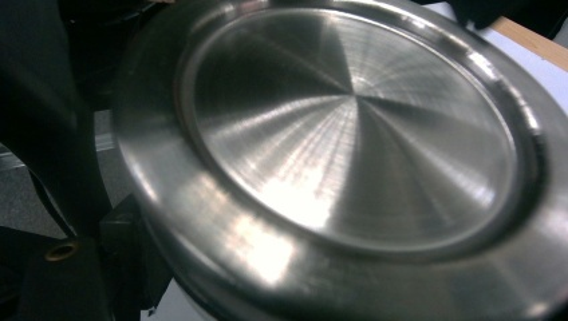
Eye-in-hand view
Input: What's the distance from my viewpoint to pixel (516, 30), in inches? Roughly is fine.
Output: Approximately 18 inches.
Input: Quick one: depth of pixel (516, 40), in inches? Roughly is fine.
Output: 17 inches from the camera.
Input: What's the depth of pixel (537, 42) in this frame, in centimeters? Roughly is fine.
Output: It's about 44 centimeters away.
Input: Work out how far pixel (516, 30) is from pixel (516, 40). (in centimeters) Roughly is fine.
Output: Just about 4 centimeters.
